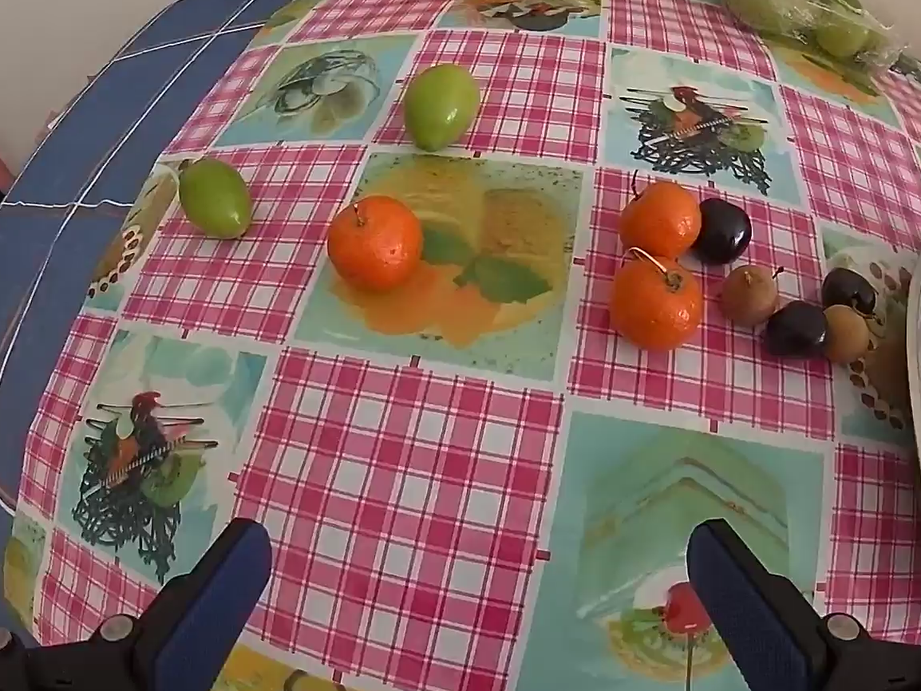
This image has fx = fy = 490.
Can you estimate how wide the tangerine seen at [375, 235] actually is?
Roughly 4.0 cm.
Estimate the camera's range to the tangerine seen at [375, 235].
Depth: 18.6 cm.
